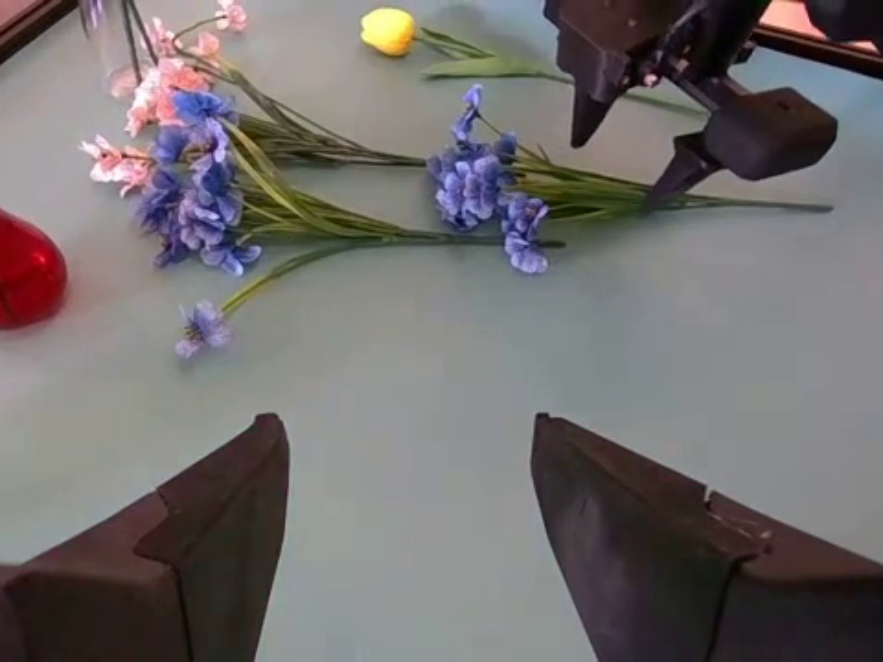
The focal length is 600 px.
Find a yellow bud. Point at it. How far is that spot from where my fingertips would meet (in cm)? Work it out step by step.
Where the fingertips would meet: at (415, 440), depth ≈ 11.0 cm
Yellow bud: at (378, 37), depth ≈ 51.3 cm
Forward = object depth − fingertip depth = 51.3 − 11.0 = 40.3 cm
Right of the fingertips ≈ 0.5 cm
Down from the fingertips ≈ -27.8 cm
Distance = √(forward² + right² + down²) = √(40.3² + 0.5² + (-27.8)²) = 49.0 cm
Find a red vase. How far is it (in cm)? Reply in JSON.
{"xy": [0, 274], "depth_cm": 33.3}
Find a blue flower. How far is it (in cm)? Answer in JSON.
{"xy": [205, 330], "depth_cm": 34.3}
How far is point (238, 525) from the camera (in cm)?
7.5
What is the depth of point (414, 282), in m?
0.39
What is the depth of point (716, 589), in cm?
6.0
